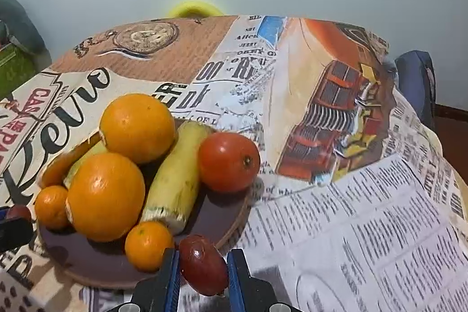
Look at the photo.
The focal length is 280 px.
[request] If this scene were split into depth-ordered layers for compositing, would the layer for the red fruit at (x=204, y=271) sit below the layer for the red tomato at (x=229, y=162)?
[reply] No
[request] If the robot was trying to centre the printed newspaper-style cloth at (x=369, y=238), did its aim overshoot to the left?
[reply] Yes
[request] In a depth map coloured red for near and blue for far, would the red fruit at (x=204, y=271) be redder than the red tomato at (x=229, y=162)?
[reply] Yes
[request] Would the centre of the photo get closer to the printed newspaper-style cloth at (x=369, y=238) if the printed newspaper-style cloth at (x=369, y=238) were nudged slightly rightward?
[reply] No
